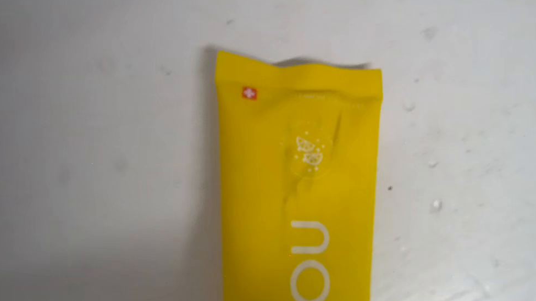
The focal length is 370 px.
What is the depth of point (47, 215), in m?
0.09
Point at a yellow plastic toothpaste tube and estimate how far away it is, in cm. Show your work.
Pixel: (298, 115)
Edges: (224, 279), (370, 279)
Size in pixels = 370 − 224 = 146 px
Real size ≈ 3.5 cm
Depth = focal length × real size / size in pixels = 370 × 3.5 / 146 = 8.9 cm
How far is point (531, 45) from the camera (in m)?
0.11
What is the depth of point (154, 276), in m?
0.09
